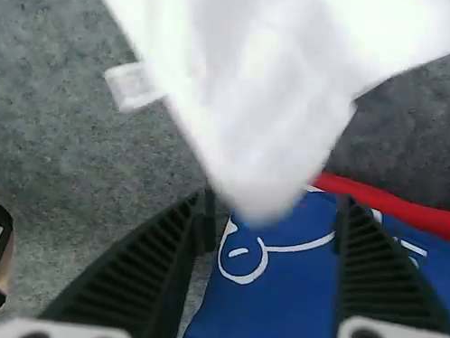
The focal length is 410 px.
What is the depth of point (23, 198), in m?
0.238
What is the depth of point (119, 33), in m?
0.199
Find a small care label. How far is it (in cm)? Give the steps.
Pixel: (133, 90)
Edges: (122, 65), (143, 106)
Size in the image = √((143 − 122)² + (106 − 65)²) = 46 px
Real size ≈ 2.3 cm
Depth = focal length × real size / size in the image = 410 × 2.3 / 46 = 20.5 cm
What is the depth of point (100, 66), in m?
0.206
